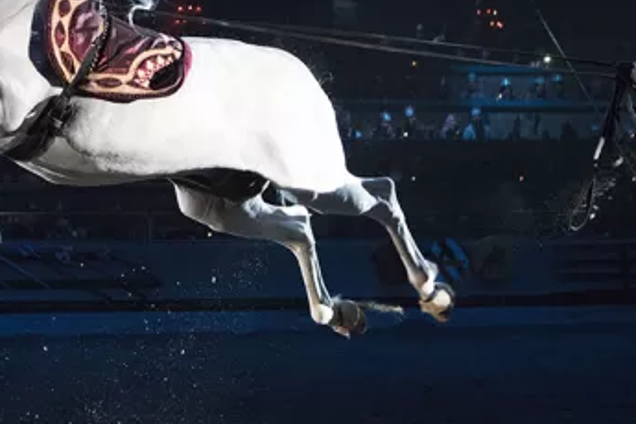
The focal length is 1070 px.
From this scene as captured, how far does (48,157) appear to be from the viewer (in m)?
3.13

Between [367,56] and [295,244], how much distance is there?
305 inches

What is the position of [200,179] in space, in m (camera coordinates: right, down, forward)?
(-0.40, -0.11, 3.65)

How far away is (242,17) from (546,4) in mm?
3474

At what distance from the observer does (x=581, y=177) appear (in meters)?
11.4

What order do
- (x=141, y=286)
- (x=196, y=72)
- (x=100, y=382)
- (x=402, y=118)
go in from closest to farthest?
1. (x=196, y=72)
2. (x=100, y=382)
3. (x=141, y=286)
4. (x=402, y=118)

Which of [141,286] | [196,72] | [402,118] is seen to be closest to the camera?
[196,72]

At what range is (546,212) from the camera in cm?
1078

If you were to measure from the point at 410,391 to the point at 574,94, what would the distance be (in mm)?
5862

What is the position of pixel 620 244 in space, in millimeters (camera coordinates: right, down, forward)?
(2829, 282, 10647)

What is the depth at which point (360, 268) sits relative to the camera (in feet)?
33.5

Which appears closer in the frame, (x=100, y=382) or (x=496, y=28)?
(x=100, y=382)

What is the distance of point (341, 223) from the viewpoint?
10.7 meters

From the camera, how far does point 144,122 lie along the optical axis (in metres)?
3.16

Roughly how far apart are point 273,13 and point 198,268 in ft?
9.33

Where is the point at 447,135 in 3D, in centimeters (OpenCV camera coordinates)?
(132, -80, 1132)

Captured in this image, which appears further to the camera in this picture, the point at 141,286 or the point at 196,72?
the point at 141,286

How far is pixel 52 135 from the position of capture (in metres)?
3.06

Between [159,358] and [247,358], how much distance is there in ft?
2.30

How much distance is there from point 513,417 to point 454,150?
458 centimetres

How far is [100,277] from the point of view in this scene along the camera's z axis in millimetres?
9490

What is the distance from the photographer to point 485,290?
34.2ft

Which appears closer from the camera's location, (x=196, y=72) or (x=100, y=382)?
(x=196, y=72)
